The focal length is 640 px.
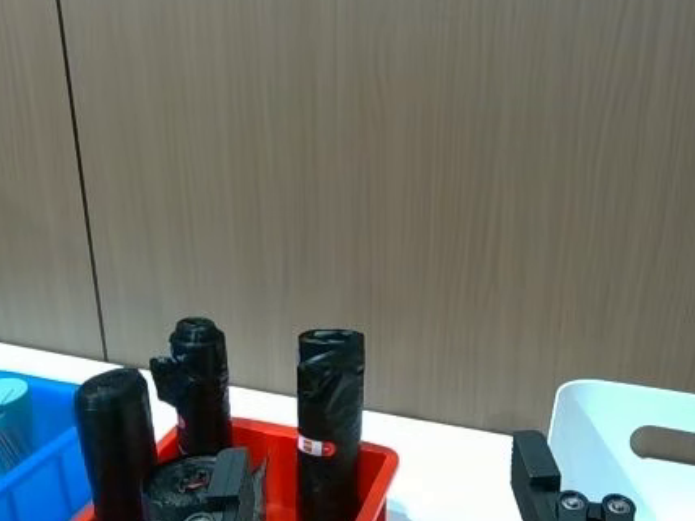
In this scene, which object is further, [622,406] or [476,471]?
[476,471]

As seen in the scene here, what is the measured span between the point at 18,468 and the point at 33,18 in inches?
17.50

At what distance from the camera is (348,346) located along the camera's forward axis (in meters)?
0.423

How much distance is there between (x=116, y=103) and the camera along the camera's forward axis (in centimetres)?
64.7

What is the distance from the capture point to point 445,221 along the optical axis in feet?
1.866

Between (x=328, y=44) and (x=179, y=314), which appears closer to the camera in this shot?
(x=328, y=44)

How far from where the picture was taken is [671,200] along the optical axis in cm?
49.8

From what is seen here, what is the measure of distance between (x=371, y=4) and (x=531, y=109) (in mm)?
161

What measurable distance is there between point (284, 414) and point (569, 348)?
11.25 inches

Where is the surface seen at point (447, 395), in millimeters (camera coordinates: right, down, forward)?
(98, 131, 621)

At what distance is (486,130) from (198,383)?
305 mm

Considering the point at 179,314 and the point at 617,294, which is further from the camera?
the point at 179,314

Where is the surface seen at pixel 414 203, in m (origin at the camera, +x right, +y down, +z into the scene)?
(0.061, -0.051, 0.573)

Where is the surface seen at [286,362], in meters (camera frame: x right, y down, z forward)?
(-0.063, 0.107, 0.672)

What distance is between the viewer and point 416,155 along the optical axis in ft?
1.834

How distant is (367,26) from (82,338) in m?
0.487

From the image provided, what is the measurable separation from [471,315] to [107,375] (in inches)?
13.03

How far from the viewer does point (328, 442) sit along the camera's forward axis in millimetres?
428

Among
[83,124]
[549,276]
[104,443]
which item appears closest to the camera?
[104,443]

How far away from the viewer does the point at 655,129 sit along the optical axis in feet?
1.597

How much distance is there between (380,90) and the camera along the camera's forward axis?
0.553 meters

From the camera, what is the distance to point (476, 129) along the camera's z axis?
53.4cm

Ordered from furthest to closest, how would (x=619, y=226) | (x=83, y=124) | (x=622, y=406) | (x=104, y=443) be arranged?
(x=83, y=124)
(x=619, y=226)
(x=622, y=406)
(x=104, y=443)
